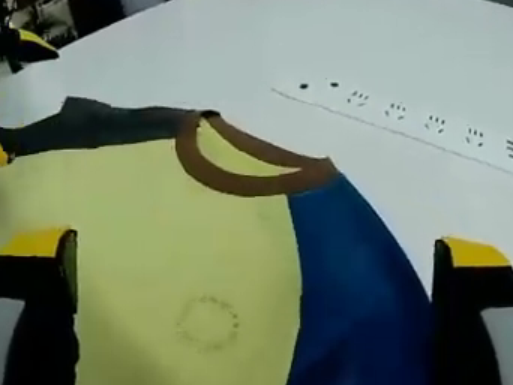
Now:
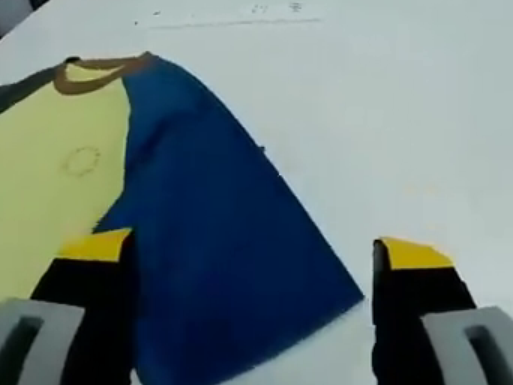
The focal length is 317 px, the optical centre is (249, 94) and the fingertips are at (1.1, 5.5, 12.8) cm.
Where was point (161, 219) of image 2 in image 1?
out of view
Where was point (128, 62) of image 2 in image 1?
[296, 165]
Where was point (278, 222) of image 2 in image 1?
out of view
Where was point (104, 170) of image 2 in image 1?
[245, 363]
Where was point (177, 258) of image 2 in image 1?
out of view
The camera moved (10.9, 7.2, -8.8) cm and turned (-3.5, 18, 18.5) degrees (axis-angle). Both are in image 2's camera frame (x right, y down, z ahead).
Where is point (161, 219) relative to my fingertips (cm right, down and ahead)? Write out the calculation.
Same point in image 1: out of view, so can't triangulate
Estimated depth ≈ 16.6 cm
Right of the camera ≈ -5.0 cm
Down from the camera ≈ 7.1 cm
From the fingertips = (right, down, depth) - fingertips = (-5.0, 7.1, 16.6) - (1.1, 5.5, 12.8) = (-6.1, 1.6, 3.8) cm
If I closed now, would that point be between the fingertips? no
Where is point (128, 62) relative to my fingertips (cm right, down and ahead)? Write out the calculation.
Same point in image 1: (296, 165)
Lens distortion: too large to triangulate
Estimated depth ≈ 33.2 cm
Right of the camera ≈ -13.5 cm
Down from the camera ≈ -3.7 cm
From the fingertips = (right, down, depth) - fingertips = (-13.5, -3.7, 33.2) - (1.1, 5.5, 12.8) = (-14.6, -9.2, 20.4) cm
If I closed now, would that point be between the fingertips? no
